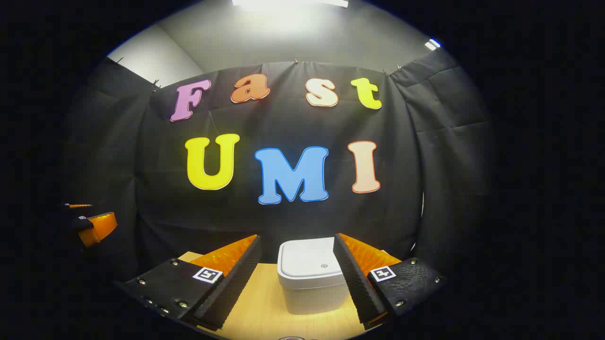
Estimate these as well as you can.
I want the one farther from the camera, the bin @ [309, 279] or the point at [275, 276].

point at [275, 276]

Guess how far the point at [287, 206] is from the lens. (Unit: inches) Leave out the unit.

27.2

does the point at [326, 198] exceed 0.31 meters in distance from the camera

Yes

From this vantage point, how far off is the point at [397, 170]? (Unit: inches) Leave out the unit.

28.7

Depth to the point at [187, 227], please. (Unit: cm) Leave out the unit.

59.2

